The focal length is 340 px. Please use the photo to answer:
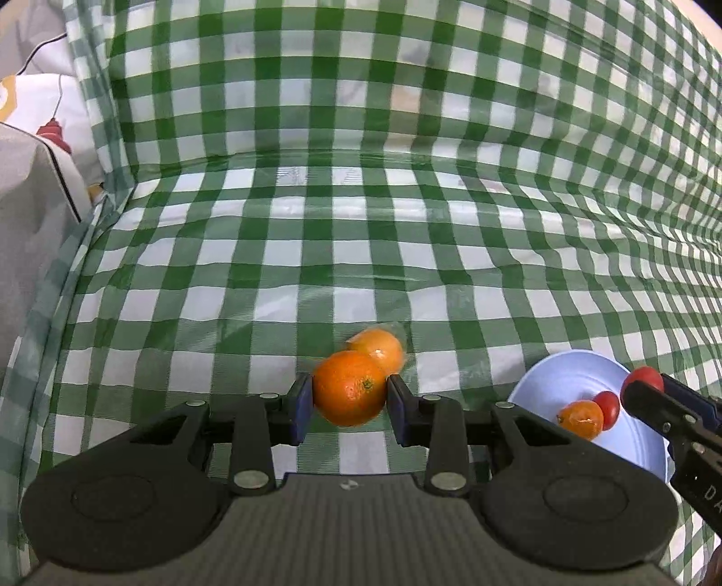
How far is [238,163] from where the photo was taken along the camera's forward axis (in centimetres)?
35.7

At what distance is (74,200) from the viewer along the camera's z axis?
0.254m

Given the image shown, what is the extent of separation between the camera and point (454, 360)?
0.817 ft

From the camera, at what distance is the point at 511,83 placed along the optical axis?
30.5cm

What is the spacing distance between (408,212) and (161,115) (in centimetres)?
30.2

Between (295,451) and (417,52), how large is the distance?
15.36 inches

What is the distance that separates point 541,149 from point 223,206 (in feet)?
1.330

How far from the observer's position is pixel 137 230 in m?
0.293

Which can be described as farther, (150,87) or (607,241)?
(607,241)

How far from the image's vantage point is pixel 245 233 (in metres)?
0.300

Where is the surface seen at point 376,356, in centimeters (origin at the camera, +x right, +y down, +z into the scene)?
(1.6, 3.6, 21.5)

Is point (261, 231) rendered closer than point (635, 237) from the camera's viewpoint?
Yes

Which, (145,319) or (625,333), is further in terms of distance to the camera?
(625,333)

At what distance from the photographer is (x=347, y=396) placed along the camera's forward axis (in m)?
0.134

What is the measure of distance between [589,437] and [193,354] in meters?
0.305

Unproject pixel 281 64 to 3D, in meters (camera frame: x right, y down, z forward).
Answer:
(-0.074, -0.249, 0.283)

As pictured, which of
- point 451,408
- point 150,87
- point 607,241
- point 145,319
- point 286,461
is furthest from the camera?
point 607,241

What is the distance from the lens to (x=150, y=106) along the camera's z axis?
0.280 m

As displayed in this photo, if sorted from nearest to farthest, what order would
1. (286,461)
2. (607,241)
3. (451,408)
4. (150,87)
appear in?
1. (451,408)
2. (286,461)
3. (150,87)
4. (607,241)

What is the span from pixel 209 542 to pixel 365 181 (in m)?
0.364

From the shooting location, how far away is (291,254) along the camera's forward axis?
11.52 inches

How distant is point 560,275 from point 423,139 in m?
0.221

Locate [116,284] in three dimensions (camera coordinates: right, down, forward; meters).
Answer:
(-0.211, -0.014, 0.247)
